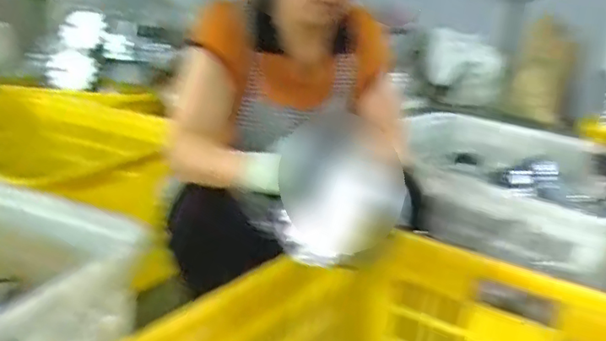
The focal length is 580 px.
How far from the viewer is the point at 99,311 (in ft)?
2.962

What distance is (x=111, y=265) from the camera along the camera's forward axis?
885mm

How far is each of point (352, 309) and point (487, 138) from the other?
43.74 inches

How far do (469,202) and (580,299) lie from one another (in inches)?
18.02

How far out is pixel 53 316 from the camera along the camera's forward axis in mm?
813

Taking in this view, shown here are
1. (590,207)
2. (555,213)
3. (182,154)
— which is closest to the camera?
(182,154)

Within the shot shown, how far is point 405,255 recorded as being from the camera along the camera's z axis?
3.140 feet

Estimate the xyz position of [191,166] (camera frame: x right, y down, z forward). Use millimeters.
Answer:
(-204, -7, 1051)

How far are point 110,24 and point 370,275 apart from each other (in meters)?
1.530

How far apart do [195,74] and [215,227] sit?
0.287 meters

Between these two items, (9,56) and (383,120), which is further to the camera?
(9,56)

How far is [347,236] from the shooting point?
78.8 centimetres

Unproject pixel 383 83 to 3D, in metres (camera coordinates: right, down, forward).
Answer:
(0.166, -0.178, 1.187)

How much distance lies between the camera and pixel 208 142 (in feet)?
3.498

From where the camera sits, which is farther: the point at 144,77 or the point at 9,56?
the point at 144,77

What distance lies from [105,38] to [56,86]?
257 mm

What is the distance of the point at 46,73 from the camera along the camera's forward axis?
2.018 m

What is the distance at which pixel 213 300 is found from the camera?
2.433 feet

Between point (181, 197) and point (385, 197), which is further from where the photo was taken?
point (181, 197)

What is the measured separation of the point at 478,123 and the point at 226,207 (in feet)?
3.503

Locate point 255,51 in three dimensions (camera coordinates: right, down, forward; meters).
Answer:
(-0.091, -0.226, 1.099)

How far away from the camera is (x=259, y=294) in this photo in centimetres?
79.7

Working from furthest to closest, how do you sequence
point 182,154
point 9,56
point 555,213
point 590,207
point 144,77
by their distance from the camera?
point 144,77 > point 9,56 > point 590,207 > point 555,213 > point 182,154
